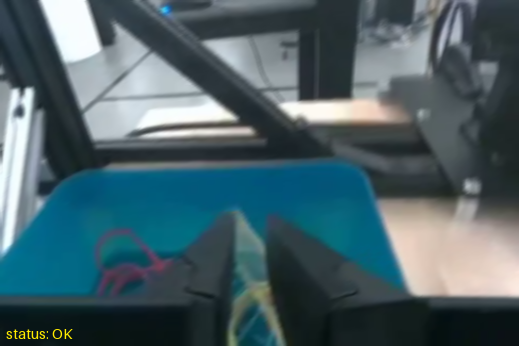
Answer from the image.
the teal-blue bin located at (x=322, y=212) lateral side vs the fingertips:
Right.
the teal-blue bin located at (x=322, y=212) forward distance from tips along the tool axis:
8.3 centimeters.
